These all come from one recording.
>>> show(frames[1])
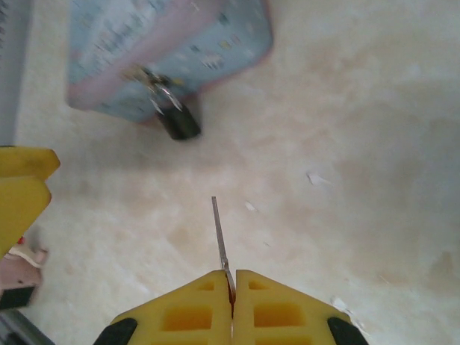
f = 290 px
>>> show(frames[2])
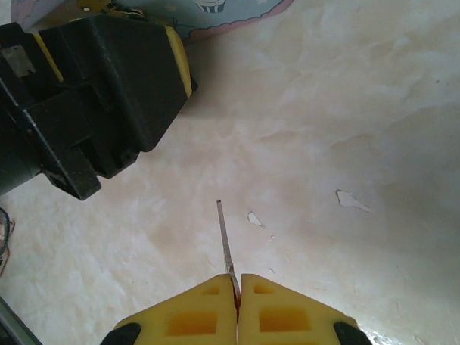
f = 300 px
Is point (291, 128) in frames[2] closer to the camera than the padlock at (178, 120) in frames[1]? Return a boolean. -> True
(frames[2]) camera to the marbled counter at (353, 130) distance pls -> 0.135 m
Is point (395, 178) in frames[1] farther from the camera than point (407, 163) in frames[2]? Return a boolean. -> True
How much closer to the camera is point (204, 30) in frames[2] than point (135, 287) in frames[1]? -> 0.096 m
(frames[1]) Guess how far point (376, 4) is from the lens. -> 0.171 m
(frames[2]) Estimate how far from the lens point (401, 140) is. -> 0.123 m
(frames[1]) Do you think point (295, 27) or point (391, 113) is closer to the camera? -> Point (391, 113)
